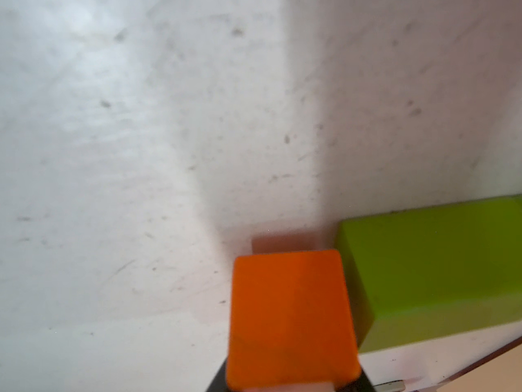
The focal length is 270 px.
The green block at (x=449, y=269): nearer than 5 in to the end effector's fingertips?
Yes.
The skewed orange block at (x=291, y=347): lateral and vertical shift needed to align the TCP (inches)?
Left by 0.0 in, up by 1.1 in.
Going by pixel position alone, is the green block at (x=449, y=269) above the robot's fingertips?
Yes.
